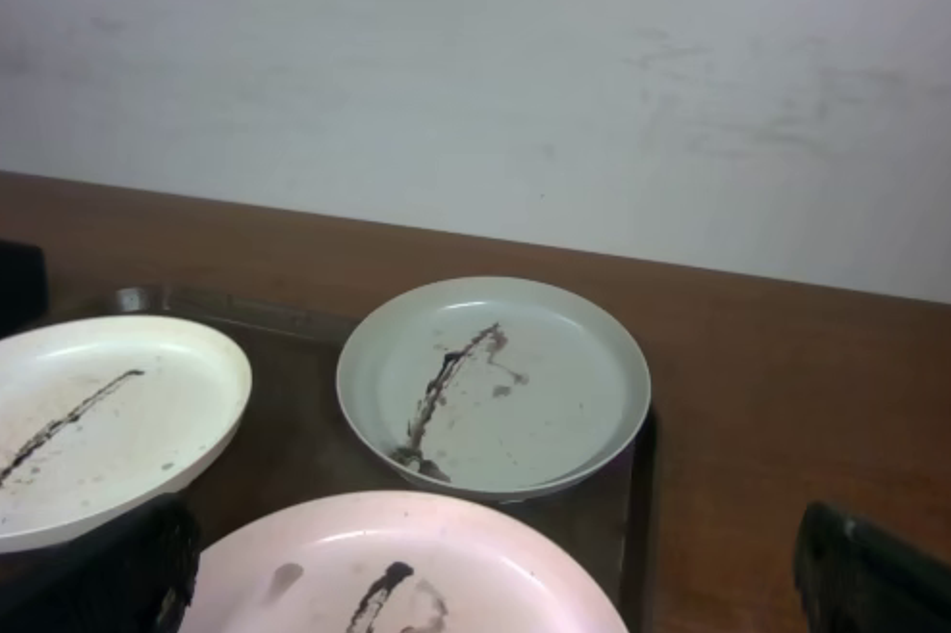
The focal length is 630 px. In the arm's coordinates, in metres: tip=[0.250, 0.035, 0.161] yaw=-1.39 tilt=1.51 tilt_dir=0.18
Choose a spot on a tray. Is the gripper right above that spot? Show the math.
Tray: pixel (295, 458)
Where the gripper would land: below the picture
Error right in the picture ~ -0.100 m
Error up in the picture ~ 0.191 m
Picture right, in the arm's axes = (cos(yaw), sin(yaw)) = (cos(-1.39), sin(-1.39)) = (0.180, -0.984)
Picture up, in the arm's axes = (-sin(yaw), cos(yaw)) = (0.984, 0.180)
Move = error right * picture right + error up * picture up = -0.100 * (0.180, -0.984) + 0.191 * (0.984, 0.180) = (0.170, 0.133) m
Target = tip + move = (0.250, 0.035) + (0.170, 0.133) = (0.420, 0.168) m
Distance to move = sqrt(0.170**2 + 0.133**2) = 0.216 m
Lined up (within 0.02 m)? 0.216 >= 0.02, so no
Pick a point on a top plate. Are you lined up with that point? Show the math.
Top plate: pixel (491, 370)
Where the gripper would land: below the picture
Error right in the picture ~ 0.006 m
Error up in the picture ~ 0.270 m
Picture right, in the arm's axes = (cos(yaw), sin(yaw)) = (cos(-1.39), sin(-1.39)) = (0.180, -0.984)
Picture up, in the arm's axes = (-sin(yaw), cos(yaw)) = (0.984, 0.180)
Move = error right * picture right + error up * picture up = 0.006 * (0.180, -0.984) + 0.270 * (0.984, 0.180) = (0.267, 0.043) m
Target = tip + move = (0.250, 0.035) + (0.267, 0.043) = (0.517, 0.078) m
Distance to move = sqrt(0.267**2 + 0.043**2) = 0.270 m
Lined up (within 0.02 m)? 0.270 >= 0.02, so no
